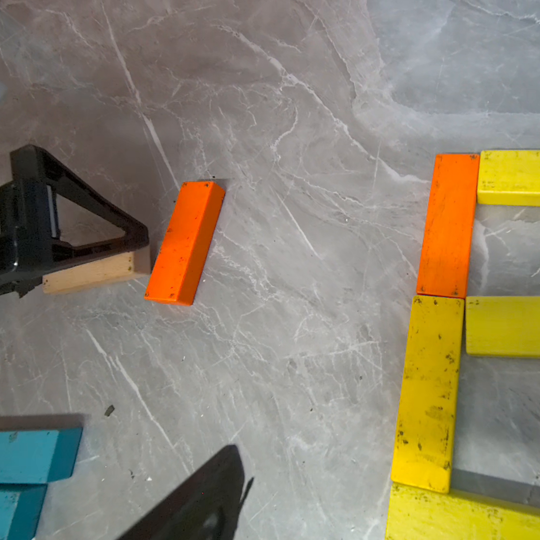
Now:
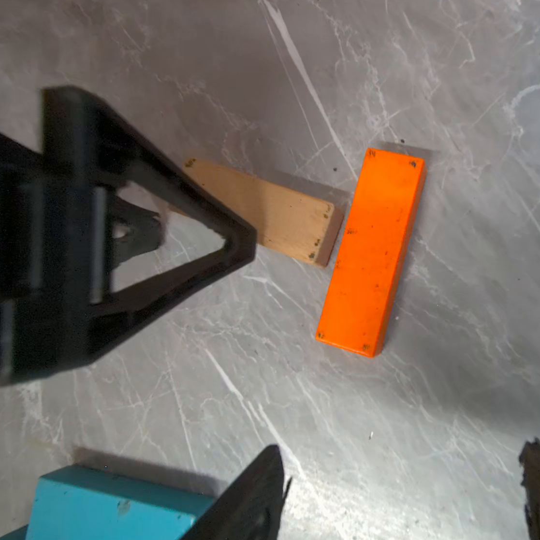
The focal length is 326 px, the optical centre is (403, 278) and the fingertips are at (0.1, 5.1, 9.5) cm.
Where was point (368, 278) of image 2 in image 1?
[177, 254]
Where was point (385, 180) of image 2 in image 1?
[190, 197]
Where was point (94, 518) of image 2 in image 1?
out of view
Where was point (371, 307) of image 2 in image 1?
[177, 271]
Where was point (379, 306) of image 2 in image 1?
[182, 269]
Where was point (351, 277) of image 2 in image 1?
[167, 256]
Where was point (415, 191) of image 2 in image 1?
[207, 199]
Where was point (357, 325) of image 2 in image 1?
[168, 283]
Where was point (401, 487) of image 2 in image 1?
[199, 387]
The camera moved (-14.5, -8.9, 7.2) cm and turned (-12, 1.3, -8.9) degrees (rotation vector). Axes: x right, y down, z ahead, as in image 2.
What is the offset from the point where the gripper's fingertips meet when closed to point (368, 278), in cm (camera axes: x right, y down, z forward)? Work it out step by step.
Match in image 1: (177, 254)
Lens distortion: small
Without the rotation = (177, 254) rotated by (12, -1.3, 8.9) degrees = (166, 144)
Shift in x = 166 − 368 = -202 px
Pixels from centre = 166 − 403 = -237 px
Depth = (focal length × move right − pixels from centre × move ahead) ÷ shift = (326 × (-14.5) − (-237) × 7.2) ÷ (-202) = (-4727 − (-1706.4)) ÷ (-202) = -3020.6 ÷ (-202) = 15.0 cm
Right of the camera = (x − centre x) × depth ÷ focal length = (368 − 403) × 15.0 ÷ 326 = -1.6 cm
Down from the camera = (y − centre y) × depth ÷ focal length = (278 − 278) × 15.0 ÷ 326 = 0.0 cm
Offset = (right, down, depth) − fingertips = (-1.6, 0.0, 15.0) − (0.1, 5.1, 9.5) = (-1.7, -5.1, 5.5) cm
Between the fingers? no
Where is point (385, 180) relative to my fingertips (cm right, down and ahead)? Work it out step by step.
Match in image 1: (190, 197)
Lens distortion: small
Without the rotation = (190, 197) rotated by (12, -1.3, 8.9) degrees = (181, 80)
Shift in x = 181 − 385 = -204 px
Pixels from centre = 181 − 403 = -222 px
Depth = (focal length × move right − pixels from centre × move ahead) ÷ shift = (326 × (-14.5) − (-222) × 7.2) ÷ (-204) = (-4727 − (-1598.4)) ÷ (-204) = -3128.6 ÷ (-204) = 15.3 cm
Right of the camera ≈ -0.9 cm
Down from the camera ≈ -4.3 cm
Offset = (right, down, depth) − fingertips = (-0.9, -4.3, 15.3) − (0.1, 5.1, 9.5) = (-1.0, -9.4, 5.8) cm
Between the fingers? no
